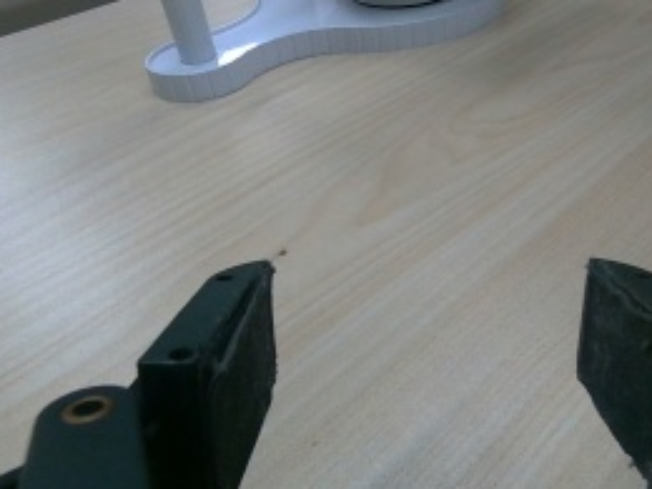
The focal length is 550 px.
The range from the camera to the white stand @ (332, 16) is 13.0 in.
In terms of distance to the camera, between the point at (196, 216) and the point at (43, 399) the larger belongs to the point at (196, 216).
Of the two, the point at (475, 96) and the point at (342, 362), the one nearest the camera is the point at (342, 362).
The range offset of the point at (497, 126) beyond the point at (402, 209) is 1.4 in.
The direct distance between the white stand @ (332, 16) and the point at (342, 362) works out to 9.5 in.
